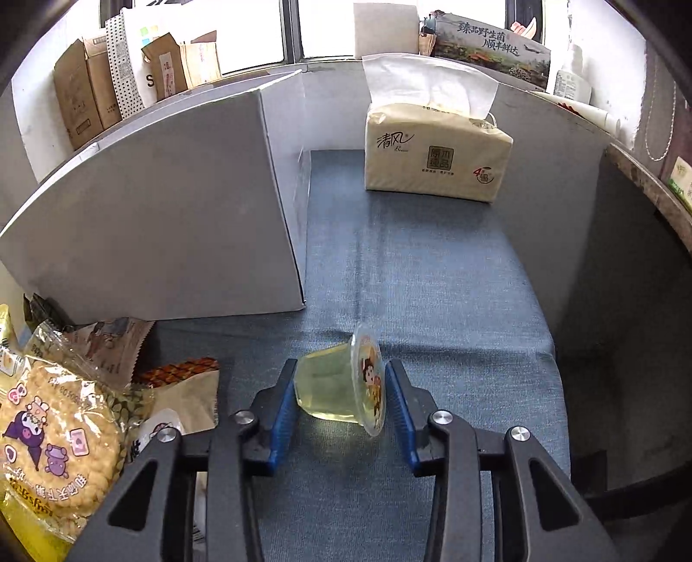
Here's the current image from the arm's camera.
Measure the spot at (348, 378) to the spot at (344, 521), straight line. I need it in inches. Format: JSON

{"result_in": 2.7}

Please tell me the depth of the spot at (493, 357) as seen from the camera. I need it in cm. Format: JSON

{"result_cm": 13.0}

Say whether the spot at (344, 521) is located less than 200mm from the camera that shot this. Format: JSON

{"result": true}

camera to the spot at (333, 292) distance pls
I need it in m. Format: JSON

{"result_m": 0.164}

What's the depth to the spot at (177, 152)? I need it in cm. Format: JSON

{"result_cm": 7.4}

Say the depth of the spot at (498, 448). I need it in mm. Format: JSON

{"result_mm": 63}

